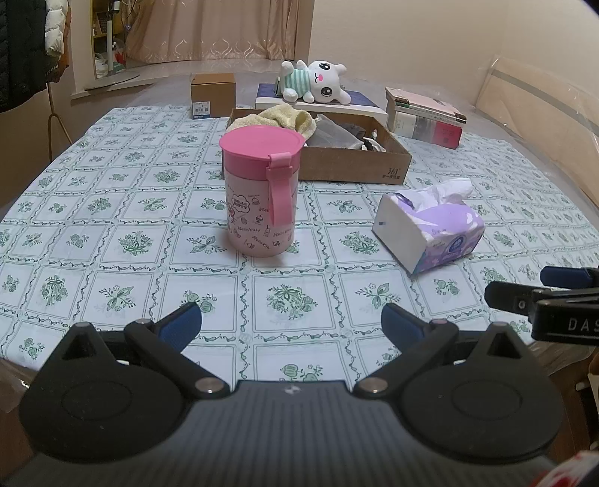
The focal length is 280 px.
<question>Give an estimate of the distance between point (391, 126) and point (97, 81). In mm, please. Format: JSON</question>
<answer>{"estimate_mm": 1775}</answer>
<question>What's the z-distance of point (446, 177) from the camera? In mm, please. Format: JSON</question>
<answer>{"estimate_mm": 549}</answer>
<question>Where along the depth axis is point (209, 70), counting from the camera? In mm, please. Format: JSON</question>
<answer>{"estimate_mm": 1395}</answer>
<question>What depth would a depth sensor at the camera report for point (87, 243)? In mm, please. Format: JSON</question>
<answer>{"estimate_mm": 313}</answer>
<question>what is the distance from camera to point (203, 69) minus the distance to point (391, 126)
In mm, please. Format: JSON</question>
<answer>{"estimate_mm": 698}</answer>
